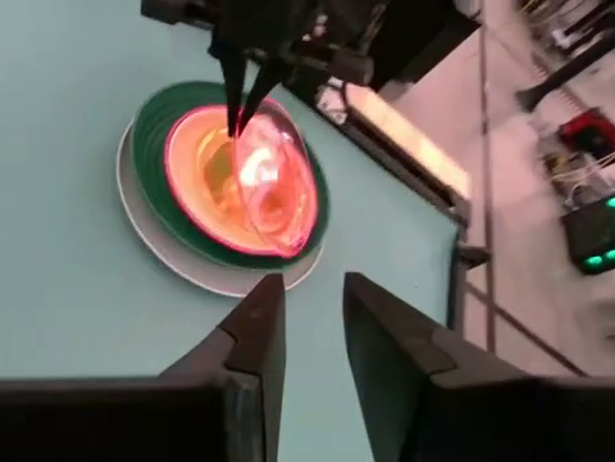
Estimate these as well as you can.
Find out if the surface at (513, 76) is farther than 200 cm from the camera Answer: yes
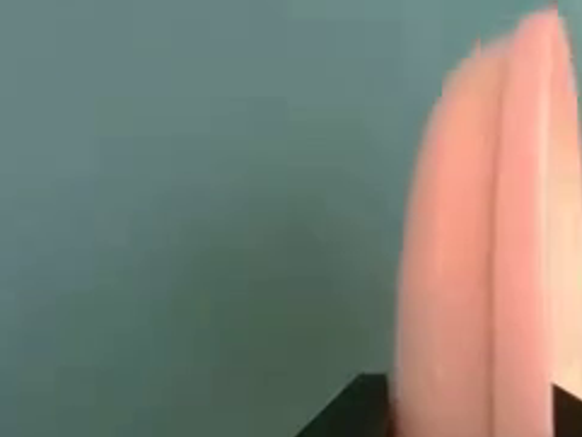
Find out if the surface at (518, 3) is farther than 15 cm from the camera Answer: yes
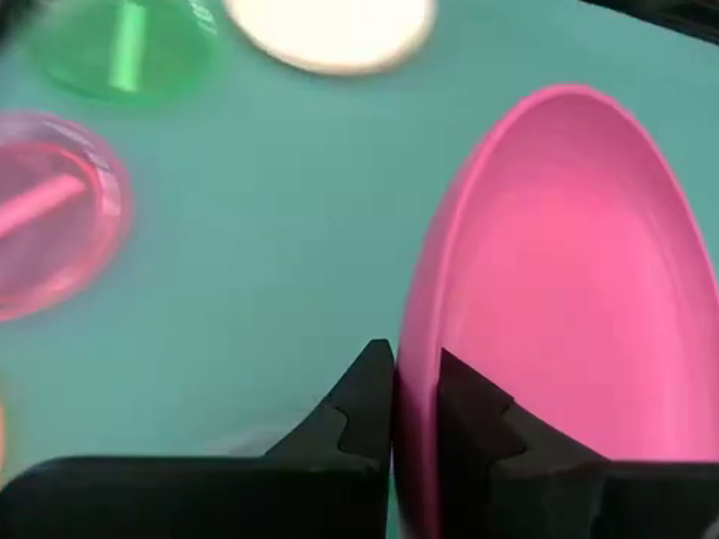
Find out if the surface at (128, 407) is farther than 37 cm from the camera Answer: no
